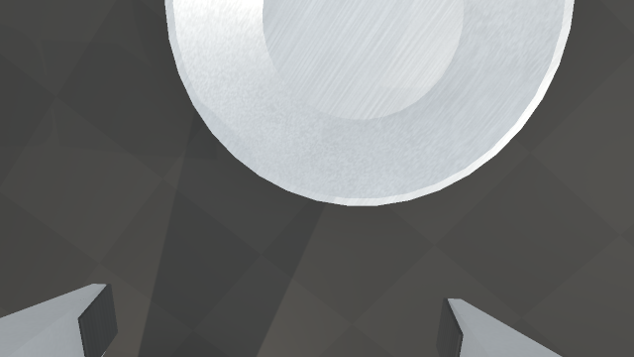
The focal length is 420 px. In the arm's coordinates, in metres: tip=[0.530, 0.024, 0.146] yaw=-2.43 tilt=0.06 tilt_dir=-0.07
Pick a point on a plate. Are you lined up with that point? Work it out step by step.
Plate: pixel (367, 86)
Going straight down, the gripper lands at: (306, 198)
Error right in the picture ≈ 0.024 m
Error up in the picture ≈ 0.052 m
Picture right, in the arm's axes = (cos(yaw), sin(yaw)) = (cos(-2.43), sin(-2.43)) = (-0.757, -0.653)
Picture up, in the arm's axes = (-sin(yaw), cos(yaw)) = (0.653, -0.757)
Move = error right × picture right + error up × picture up = 0.024 × (-0.757, -0.653) + 0.052 × (0.653, -0.757) = (0.016, -0.055) m
Target = tip + move = (0.530, 0.024) + (0.016, -0.055) = (0.546, -0.031) m
Length of the move = √(0.016² + (-0.055)²) = 0.057 m
Lined up (within 0.02 m)? 0.057 ≥ 0.02, so no
